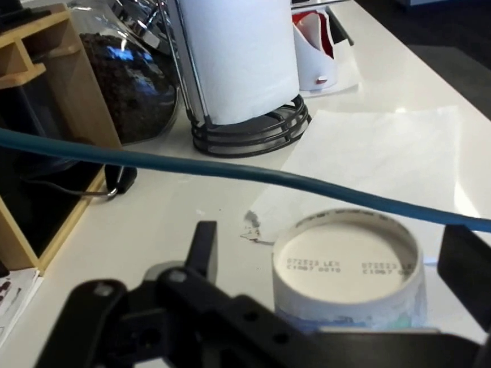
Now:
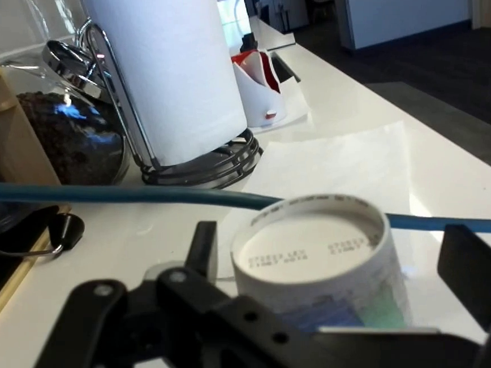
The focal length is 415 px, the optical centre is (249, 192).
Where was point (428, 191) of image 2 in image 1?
[474, 183]
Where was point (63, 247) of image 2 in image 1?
[117, 191]
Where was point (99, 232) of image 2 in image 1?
[151, 178]
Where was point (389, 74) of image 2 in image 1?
[443, 37]
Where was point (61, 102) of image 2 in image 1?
[118, 46]
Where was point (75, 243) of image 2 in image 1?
[128, 188]
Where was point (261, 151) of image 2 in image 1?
[309, 119]
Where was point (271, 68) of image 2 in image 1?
[327, 31]
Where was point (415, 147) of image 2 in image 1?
[466, 134]
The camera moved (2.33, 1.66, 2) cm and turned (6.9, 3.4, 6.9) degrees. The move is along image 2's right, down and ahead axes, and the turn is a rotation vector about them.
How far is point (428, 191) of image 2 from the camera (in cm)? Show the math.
Match in image 1: (474, 183)
Lens distortion: small
Corrected for the turn = (474, 183) rotated by (-6.9, -3.4, -6.9) degrees = (444, 208)
Shift in y = 208 - 191 = 17 px
Pixels from centre = 208 - 192 = 16 px
Depth = (focal length × move down - pixels from centre × move ahead) / shift = (415 × 1.66 - 16 × 2) / 17 = (688.9 - 32) / 17 = 656.9 / 17 = 38.6 cm
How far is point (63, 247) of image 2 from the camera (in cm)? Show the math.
Match in image 1: (117, 191)
Lens distortion: small
Corrected for the turn = (117, 191) rotated by (-6.9, -3.4, -6.9) degrees = (92, 260)
Shift in x = 92 - 63 = 29 px
Pixels from centre = 92 - 249 = -157 px
Depth = (focal length × move right - pixels from centre × move ahead) / shift = (415 × 2.33 - (-157) × 2) / 29 = (966.95 - (-314)) / 29 = 1280.95 / 29 = 44.2 cm
